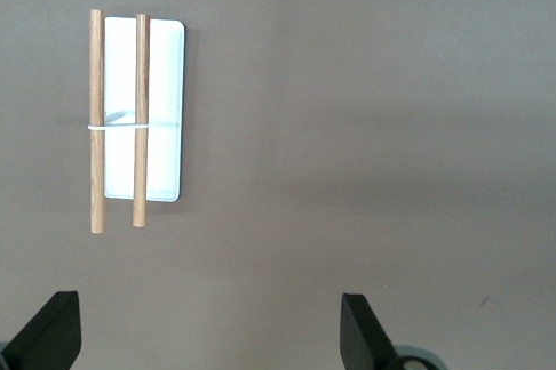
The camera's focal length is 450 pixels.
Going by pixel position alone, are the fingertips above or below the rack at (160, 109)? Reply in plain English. The fingertips appear below the rack at (160, 109) in the frame.
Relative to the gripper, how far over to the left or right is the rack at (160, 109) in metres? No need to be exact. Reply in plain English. To line the gripper up with the rack at (160, 109), it needs to move 0.09 metres to the left.
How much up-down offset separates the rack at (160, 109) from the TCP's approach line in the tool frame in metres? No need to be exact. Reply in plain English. To bring the jaws onto the rack at (160, 109) vertically in the wrist view, the gripper should travel 0.08 metres up.
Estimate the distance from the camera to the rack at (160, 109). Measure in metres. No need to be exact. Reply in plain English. The estimated depth of the rack at (160, 109) from the camera is 0.58 metres.
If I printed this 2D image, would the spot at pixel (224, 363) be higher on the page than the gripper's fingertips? No.
